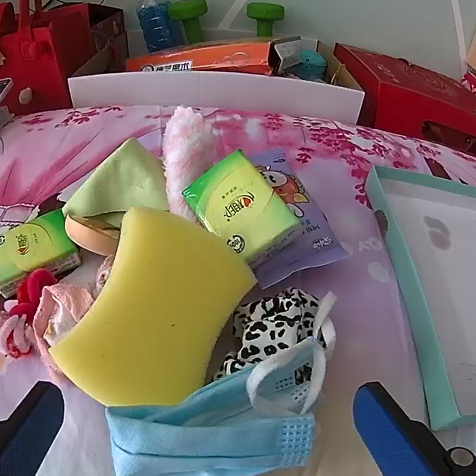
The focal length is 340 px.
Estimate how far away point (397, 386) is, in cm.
18.4
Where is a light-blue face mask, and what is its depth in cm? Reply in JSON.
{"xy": [247, 425], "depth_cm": 11.2}
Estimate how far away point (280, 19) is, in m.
0.489
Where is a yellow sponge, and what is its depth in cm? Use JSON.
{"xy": [145, 342], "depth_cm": 14.9}
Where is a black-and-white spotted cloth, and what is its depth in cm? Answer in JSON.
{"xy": [268, 325], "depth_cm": 16.7}
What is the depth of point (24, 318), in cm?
18.6
